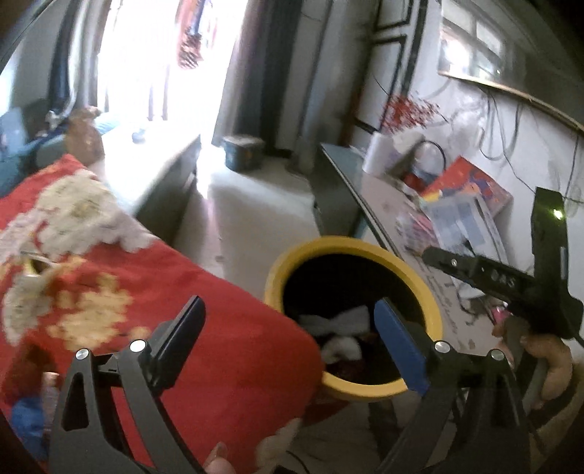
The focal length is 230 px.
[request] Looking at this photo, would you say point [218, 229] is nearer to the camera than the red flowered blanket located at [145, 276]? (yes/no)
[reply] no
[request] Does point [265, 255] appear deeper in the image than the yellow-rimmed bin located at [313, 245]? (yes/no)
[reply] yes
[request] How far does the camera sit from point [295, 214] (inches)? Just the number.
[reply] 53.8
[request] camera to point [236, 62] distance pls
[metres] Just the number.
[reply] 1.347
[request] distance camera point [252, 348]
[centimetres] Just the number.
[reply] 14.9
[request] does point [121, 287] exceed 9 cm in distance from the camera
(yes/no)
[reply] yes
